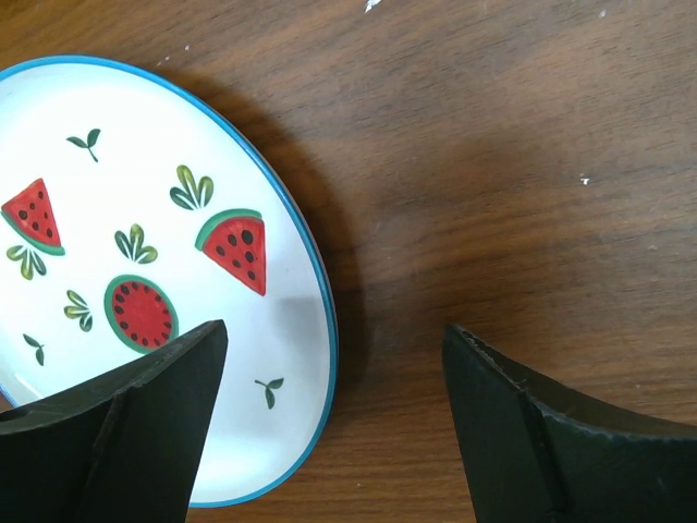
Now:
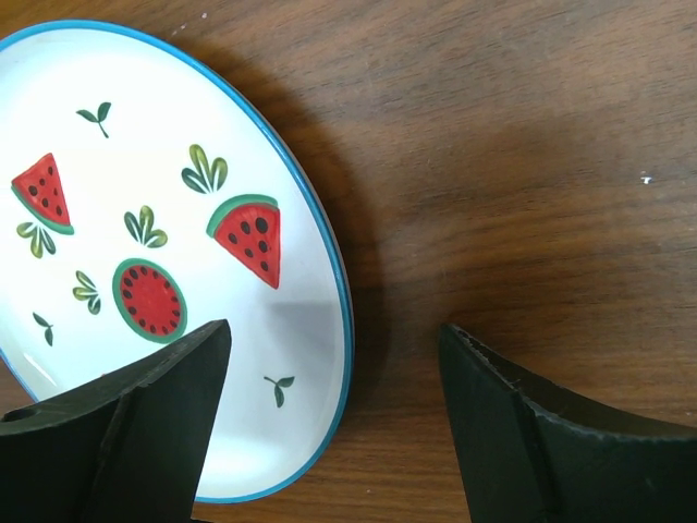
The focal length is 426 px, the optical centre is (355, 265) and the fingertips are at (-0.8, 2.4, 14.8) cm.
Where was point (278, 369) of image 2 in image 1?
[268, 372]
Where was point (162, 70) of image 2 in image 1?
[150, 98]
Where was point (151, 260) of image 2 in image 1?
[142, 276]
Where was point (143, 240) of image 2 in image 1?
[133, 256]
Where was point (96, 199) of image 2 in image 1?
[86, 220]
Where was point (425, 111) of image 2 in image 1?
[391, 128]
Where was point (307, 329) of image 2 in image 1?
[295, 331]
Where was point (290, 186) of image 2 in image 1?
[272, 199]
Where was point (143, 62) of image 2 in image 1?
[131, 91]
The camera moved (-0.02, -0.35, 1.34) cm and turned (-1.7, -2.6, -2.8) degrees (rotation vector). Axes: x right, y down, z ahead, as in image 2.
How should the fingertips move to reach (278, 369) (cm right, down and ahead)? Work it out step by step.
Same point in image 1: (268, 372)
Lens distortion: small
With the camera's turn undone = (268, 372) rotated by (1.7, 2.6, 2.8) degrees = (284, 354)
Parallax in y = 354 - 369 = -15 px
Pixels from centre = 354 - 265 = 89 px
Depth = (focal length * move down - pixels from centre * move ahead) / parallax = (426 * (-0.35) - 89 * 1.34) / (-15) = (-149.1 - 119.26) / (-15) = -268.36 / (-15) = 17.9 cm
Right of the camera = (x - centre x) * depth / focal length = (278 - 355) * 17.9 / 426 = -3.2 cm
Down from the camera = (y - centre y) * depth / focal length = (369 - 265) * 17.9 / 426 = 4.4 cm
Offset = (right, down, depth) - fingertips = (-3.2, 4.4, 17.9) - (-0.8, 2.4, 14.8) = (-2.4, 2.0, 3.1) cm
Between the fingers? no
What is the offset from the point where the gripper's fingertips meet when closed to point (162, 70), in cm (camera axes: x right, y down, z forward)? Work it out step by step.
Same point in image 1: (150, 98)
Lens distortion: small, but the point shifts too little to triangulate reliably
Estimated depth ~ 13.9 cm
Right of the camera = (x - centre x) * depth / focal length = (162 - 355) * 13.9 / 426 = -6.3 cm
Down from the camera = (y - centre y) * depth / focal length = (70 - 265) * 13.9 / 426 = -6.4 cm
Offset = (right, down, depth) - fingertips = (-6.3, -6.4, 13.9) - (-0.8, 2.4, 14.8) = (-5.5, -8.8, -0.9) cm
Between the fingers? no
